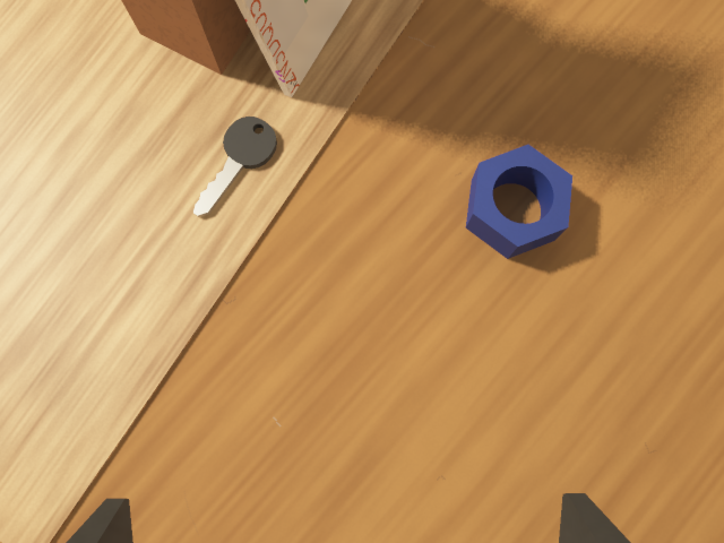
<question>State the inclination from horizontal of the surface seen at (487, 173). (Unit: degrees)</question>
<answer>around 0°</answer>
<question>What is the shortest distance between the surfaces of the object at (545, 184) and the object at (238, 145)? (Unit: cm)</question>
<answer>around 7cm</answer>
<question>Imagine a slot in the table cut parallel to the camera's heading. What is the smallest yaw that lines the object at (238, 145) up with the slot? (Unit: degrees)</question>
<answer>around 42°</answer>
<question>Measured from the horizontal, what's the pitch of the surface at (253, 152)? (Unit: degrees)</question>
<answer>around 0°</answer>
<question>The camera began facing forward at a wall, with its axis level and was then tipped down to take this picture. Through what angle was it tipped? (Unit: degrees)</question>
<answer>around 77°</answer>
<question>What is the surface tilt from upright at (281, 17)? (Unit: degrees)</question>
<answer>around 12°</answer>
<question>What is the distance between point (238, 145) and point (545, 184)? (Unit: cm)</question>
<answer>around 11cm</answer>
